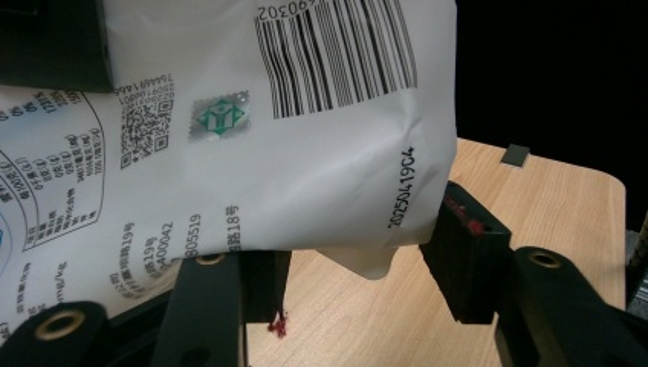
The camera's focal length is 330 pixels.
Operator: Which is closer to where the photo was taken from, point column 619, row 268 or point column 495, row 280?
Robot: It's point column 495, row 280.
Operator: Please report the distance between the lens and point column 309, row 175. Report lengths in cm.
Robot: Its depth is about 6.1 cm.
Operator: Point column 492, row 194 and point column 340, row 106: which is further from the camera?
Robot: I'd go with point column 492, row 194.
Operator: Quick one: depth of point column 312, row 127, in cm?
Robot: Maybe 6.2 cm.
Operator: Calculate the distance from point column 410, row 289 to point column 340, row 106. Report lengths in cm.
Robot: Just about 18.7 cm.
Operator: Point column 410, row 289 — depth, in cm?
Robot: Somewhere near 22.0 cm.
